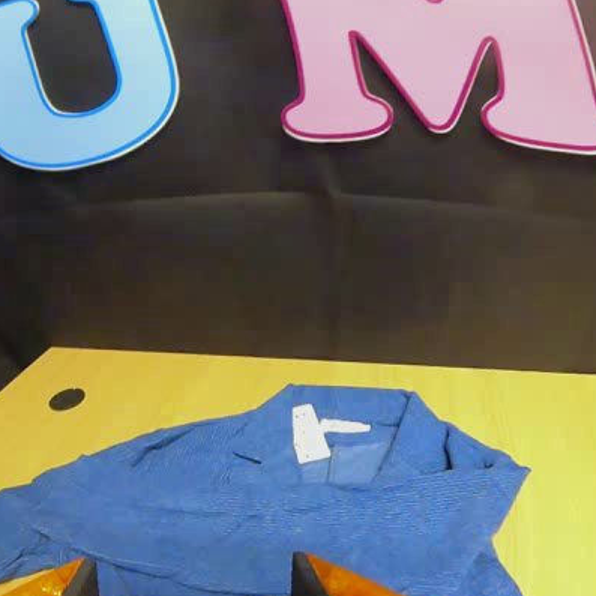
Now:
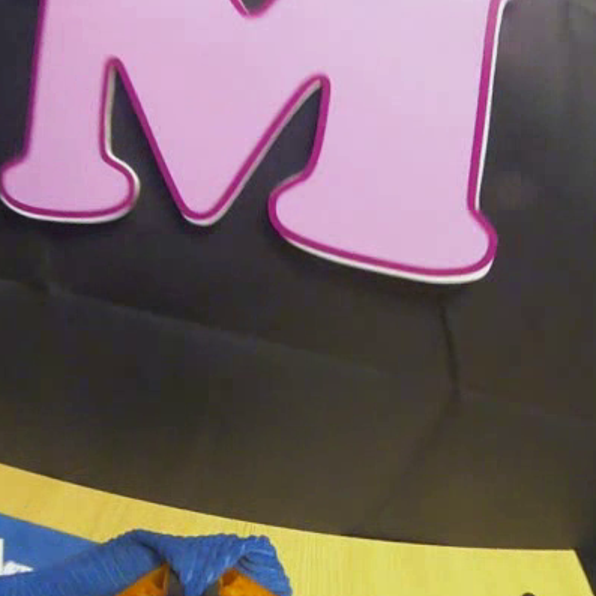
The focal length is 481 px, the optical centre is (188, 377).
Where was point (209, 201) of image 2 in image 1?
[444, 117]
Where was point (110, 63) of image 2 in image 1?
[351, 34]
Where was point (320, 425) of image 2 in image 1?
[541, 274]
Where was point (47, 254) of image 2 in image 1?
[327, 167]
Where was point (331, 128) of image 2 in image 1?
[505, 67]
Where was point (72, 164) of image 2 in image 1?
[342, 101]
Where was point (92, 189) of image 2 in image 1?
[362, 117]
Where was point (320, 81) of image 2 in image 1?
[491, 40]
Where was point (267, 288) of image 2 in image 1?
[491, 174]
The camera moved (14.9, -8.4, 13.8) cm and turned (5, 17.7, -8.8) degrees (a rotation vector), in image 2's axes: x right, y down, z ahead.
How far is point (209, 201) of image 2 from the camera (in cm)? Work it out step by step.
Match in image 1: (444, 117)
Lens distortion: too large to triangulate
Depth ≈ 30.5 cm
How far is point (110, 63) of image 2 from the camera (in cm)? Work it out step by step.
Match in image 1: (351, 34)
Lens distortion: too large to triangulate
Depth ≈ 25.9 cm
